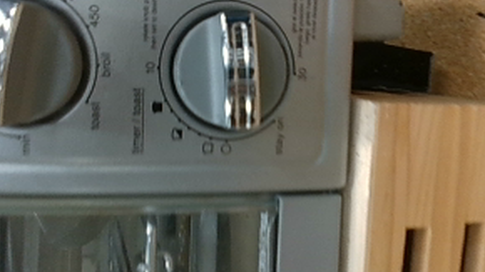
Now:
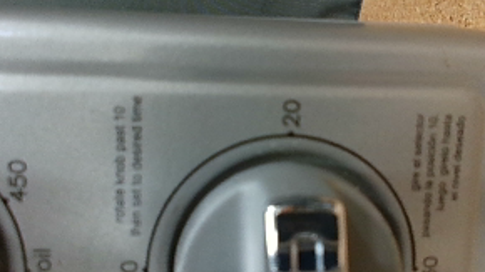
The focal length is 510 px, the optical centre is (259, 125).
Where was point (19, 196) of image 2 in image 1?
[94, 24]
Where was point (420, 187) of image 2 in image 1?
[296, 31]
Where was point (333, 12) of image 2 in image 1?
out of view
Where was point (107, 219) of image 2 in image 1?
[139, 39]
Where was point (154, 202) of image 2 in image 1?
[163, 31]
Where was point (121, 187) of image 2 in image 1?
[146, 22]
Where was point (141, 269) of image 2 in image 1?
[156, 67]
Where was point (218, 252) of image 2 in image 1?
[196, 55]
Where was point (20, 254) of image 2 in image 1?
[94, 55]
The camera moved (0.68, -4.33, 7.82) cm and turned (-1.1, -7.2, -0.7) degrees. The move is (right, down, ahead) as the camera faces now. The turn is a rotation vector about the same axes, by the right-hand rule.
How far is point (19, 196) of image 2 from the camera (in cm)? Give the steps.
In image 1: (94, 24)
Lens distortion: small
Without the rotation = (94, 24) rotated by (1.1, 7.2, 0.7) degrees = (163, 16)
Disparity in y = 16 - 196 = -180 px
Pixels from centre = 16 - 125 = -109 px
Depth = (focal length · move down - pixels from centre · move ahead) / disparity = (510 · (-4.33) - (-109) · 7.82) / (-180) = (-2208.3 - (-852.38)) / (-180) = -1355.92 / (-180) = 7.5 cm
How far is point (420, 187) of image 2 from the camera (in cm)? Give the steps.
In image 1: (296, 31)
Lens distortion: small
Without the rotation = (296, 31) rotated by (1.1, 7.2, 0.7) degrees = (363, 20)
Disparity in y = 20 - 187 = -167 px
Pixels from centre = 20 - 125 = -105 px
Depth = (focal length · move down - pixels from centre · move ahead) / disparity = (510 · (-4.33) - (-105) · 7.82) / (-167) = (-2208.3 - (-821.1)) / (-167) = -1387.2 / (-167) = 8.3 cm
